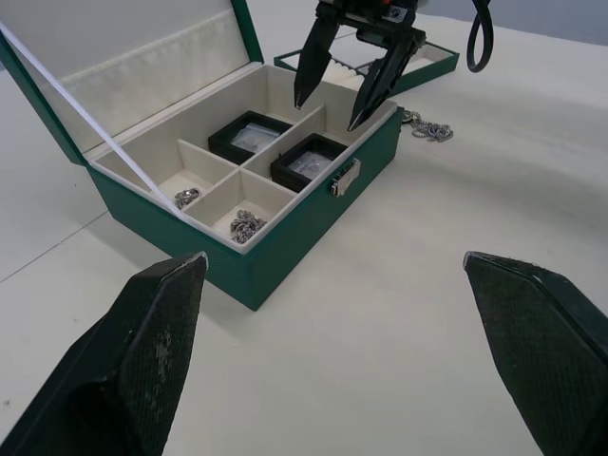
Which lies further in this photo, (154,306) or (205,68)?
(205,68)

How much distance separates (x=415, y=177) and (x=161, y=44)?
0.884 ft

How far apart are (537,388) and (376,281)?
0.21 meters

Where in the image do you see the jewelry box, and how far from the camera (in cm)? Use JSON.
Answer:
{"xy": [286, 237], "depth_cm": 25.5}

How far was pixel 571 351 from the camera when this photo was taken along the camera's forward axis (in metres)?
0.06

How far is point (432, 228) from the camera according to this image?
0.32 m

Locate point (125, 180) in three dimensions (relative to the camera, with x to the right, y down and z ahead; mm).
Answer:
(-129, -34, 270)

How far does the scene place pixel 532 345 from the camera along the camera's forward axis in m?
0.07

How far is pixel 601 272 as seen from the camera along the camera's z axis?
0.928ft

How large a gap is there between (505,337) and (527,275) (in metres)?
0.02

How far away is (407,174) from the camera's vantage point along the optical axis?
1.215ft

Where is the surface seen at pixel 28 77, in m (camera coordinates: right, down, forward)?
(-0.191, -0.105, 0.256)

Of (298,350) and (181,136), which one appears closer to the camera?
(298,350)

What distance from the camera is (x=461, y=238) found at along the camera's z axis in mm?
311

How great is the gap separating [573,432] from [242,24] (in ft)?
1.41

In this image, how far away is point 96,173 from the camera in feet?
0.95

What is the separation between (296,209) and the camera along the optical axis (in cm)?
25.7

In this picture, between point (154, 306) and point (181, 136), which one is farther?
point (181, 136)
